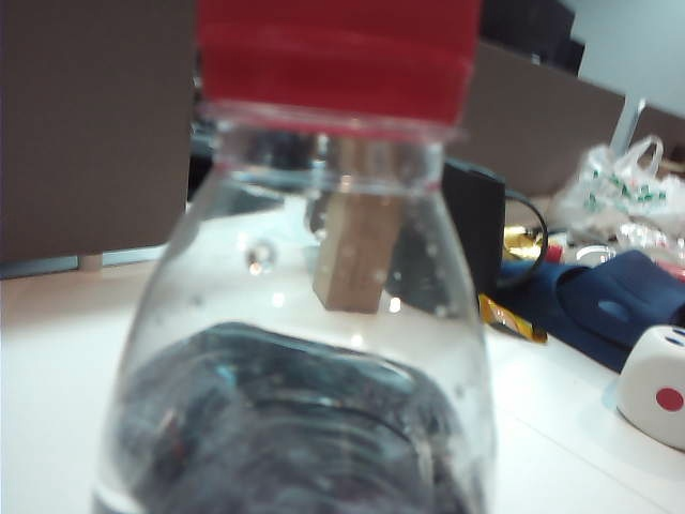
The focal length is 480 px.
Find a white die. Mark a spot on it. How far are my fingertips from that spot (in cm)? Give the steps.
Where the fingertips would meet: at (304, 453), depth ≈ 9.5 cm
White die: at (660, 386), depth ≈ 41.4 cm
Forward = object depth - fingertip depth = 41.4 - 9.5 = 31.9 cm
Right of the fingertips ≈ 27.1 cm
Down from the fingertips ≈ 7.0 cm
Straight-line distance = √(forward² + right² + down²) = √(31.9² + 27.1² + 7.0²) = 42.4 cm
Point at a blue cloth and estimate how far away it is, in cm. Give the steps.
Position in the image: (598, 310)
Edges: (568, 344), (621, 253)
Span in the image = √((621 - 568)² + (344 - 253)²) = 105 px
Actual span ≈ 11.7 cm
Depth = focal length · actual span / span in the image = 480 · 11.7 / 105 = 53.5 cm
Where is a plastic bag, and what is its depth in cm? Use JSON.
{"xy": [621, 192], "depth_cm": 108.0}
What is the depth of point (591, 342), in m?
0.543
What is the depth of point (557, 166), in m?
1.150
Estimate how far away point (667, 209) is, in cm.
102.4
